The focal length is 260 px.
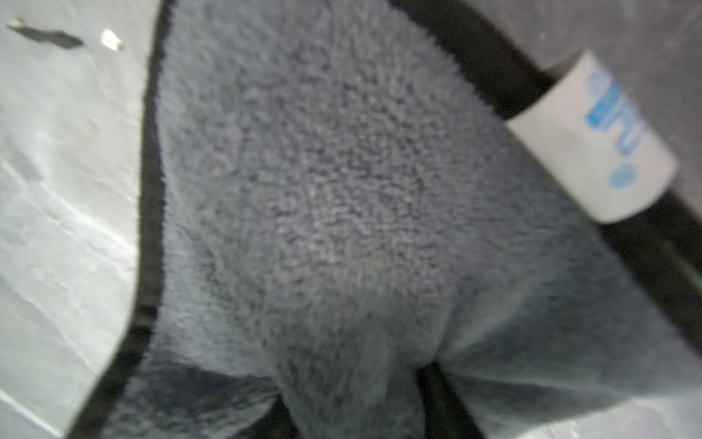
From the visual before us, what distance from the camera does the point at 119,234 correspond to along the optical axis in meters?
0.10

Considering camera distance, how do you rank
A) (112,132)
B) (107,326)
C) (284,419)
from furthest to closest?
(107,326)
(112,132)
(284,419)

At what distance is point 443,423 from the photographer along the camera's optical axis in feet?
0.21

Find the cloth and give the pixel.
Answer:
(358, 413)

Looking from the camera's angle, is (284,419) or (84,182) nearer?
(284,419)

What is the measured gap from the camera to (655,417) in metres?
0.10

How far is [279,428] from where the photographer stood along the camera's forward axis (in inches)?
2.55

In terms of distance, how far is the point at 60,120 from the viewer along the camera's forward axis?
0.09 meters

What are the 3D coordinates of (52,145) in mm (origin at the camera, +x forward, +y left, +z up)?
(90, 100, 23)

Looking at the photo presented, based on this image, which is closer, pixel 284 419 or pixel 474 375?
pixel 284 419

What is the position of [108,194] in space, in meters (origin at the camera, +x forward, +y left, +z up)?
(0.095, 0.086, 0.008)

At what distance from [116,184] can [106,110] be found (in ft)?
0.07

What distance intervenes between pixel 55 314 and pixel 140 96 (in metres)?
0.10

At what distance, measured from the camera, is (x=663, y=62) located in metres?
0.06

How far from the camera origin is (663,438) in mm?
101

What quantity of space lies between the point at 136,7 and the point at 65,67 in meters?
0.03

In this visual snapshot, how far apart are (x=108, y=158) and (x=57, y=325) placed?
0.265ft

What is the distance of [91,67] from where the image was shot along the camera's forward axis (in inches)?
3.23
